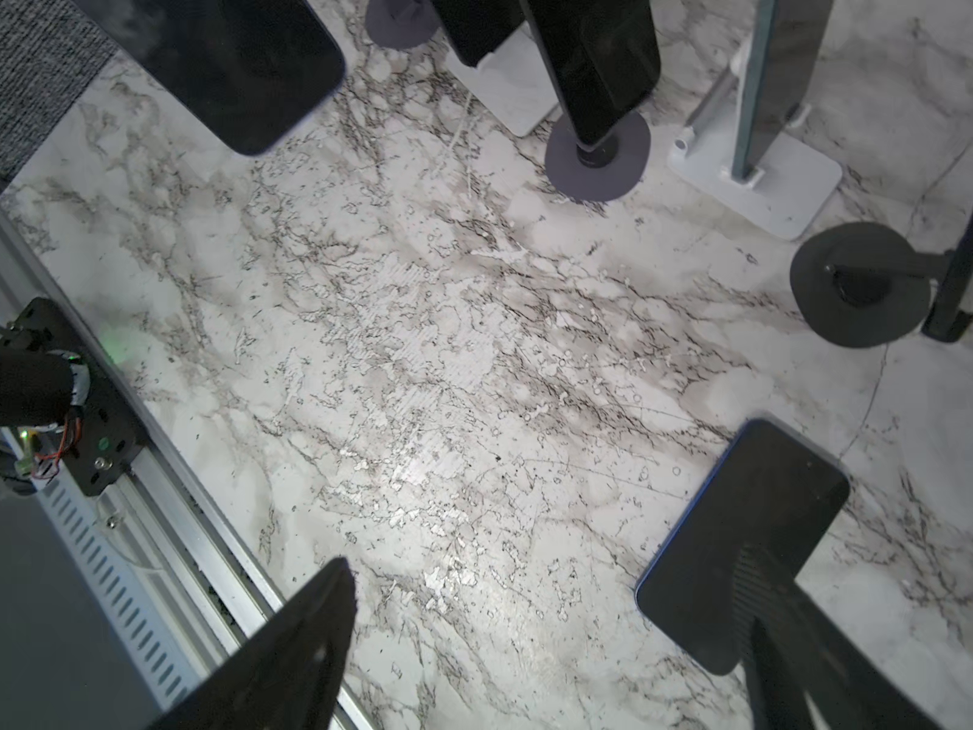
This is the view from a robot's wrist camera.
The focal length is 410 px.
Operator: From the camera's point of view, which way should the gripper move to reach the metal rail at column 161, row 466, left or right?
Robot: left
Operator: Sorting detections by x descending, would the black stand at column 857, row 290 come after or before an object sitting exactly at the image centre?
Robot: before
